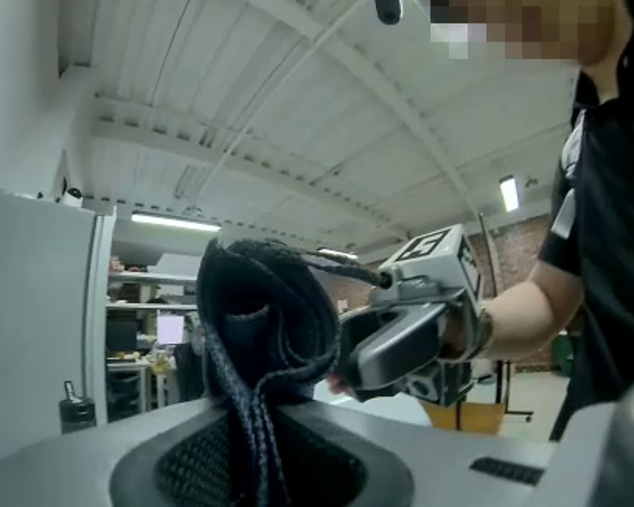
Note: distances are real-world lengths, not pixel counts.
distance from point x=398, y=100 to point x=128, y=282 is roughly 3.88 m
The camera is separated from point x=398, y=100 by 1.84 m.
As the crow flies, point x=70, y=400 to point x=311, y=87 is 2.27 m.
